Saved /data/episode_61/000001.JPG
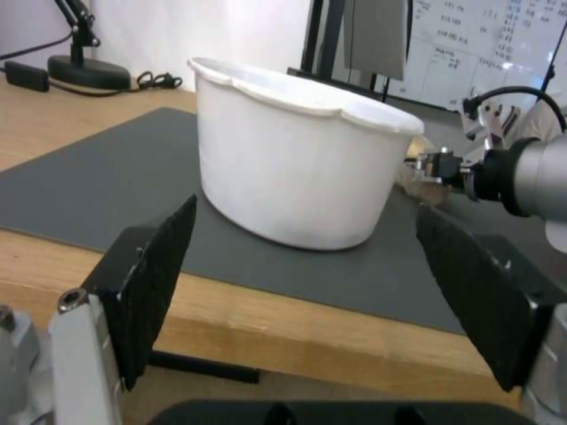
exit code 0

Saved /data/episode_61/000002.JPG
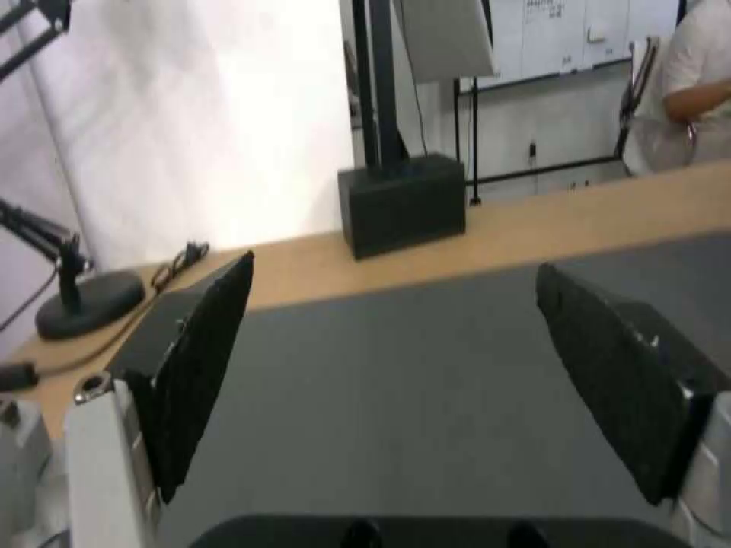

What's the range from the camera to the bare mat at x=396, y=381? Roughly 14.2 inches.
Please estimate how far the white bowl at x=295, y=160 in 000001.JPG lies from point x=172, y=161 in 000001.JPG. Roughly 7.9 inches.
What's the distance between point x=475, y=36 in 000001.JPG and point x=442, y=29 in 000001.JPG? Roughly 12.8 inches.
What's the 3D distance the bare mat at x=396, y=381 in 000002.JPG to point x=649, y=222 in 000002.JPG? Roughly 19.9 inches.
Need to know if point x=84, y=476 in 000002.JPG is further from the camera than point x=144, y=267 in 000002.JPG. No.
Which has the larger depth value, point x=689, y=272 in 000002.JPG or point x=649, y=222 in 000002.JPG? Point x=649, y=222 in 000002.JPG.
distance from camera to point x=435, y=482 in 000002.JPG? Roughly 10.8 inches.
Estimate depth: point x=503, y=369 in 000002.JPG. Roughly 13.9 inches.
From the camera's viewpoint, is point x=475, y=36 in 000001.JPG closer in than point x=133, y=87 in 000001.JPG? No.
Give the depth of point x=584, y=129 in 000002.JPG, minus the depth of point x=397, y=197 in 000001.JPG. 101.7 inches.
